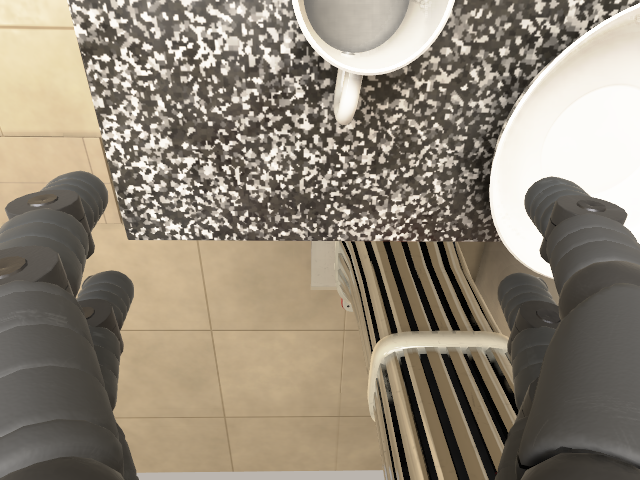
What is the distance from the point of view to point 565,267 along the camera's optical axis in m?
0.09

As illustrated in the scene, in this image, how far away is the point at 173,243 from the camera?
143.7cm

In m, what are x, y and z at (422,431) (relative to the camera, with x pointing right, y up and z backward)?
(0.147, -0.274, -0.568)

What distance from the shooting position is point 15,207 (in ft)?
0.32

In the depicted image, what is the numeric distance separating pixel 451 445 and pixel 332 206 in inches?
15.57

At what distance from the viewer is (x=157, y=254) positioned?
1458 millimetres

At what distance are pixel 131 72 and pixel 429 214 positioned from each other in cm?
27.9

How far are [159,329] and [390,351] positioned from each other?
1.25 metres

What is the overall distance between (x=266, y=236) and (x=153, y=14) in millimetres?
198

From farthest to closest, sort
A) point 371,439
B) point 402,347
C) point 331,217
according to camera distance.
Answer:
point 371,439 → point 402,347 → point 331,217

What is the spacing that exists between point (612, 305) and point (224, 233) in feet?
1.13

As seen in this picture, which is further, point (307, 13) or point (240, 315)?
point (240, 315)

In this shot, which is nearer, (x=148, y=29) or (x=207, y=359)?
(x=148, y=29)

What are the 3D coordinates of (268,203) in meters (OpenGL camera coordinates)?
(-0.047, 0.034, -0.365)

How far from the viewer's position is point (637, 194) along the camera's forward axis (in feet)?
1.16

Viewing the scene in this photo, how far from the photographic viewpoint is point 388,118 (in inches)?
12.98

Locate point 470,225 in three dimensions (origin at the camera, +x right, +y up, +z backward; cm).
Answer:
(14.4, 1.4, -38.1)

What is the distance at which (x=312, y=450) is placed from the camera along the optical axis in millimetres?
2057

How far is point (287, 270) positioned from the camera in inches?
59.23

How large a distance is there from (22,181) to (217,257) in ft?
2.19

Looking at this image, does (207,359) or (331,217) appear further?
(207,359)

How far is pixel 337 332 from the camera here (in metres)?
1.66

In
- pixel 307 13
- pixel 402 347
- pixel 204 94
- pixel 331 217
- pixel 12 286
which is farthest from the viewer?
pixel 402 347
